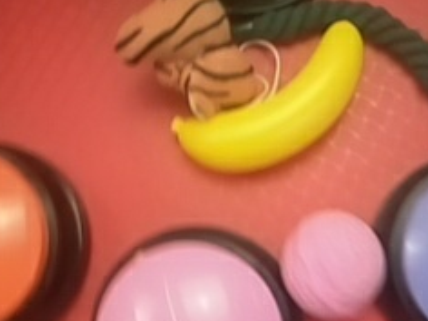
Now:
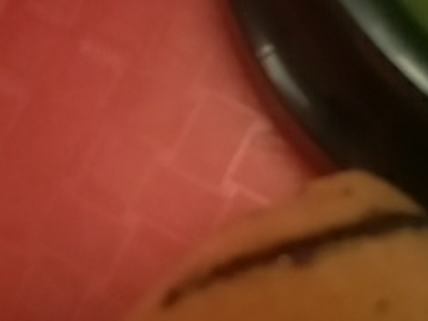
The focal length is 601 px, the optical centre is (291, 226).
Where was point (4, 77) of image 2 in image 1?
out of view
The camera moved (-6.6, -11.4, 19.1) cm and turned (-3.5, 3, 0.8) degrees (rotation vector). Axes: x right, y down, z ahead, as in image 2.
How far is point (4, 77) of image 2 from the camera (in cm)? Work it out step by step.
Match in image 1: out of view, so can't triangulate
Depth by eye ≈ 6.9 cm
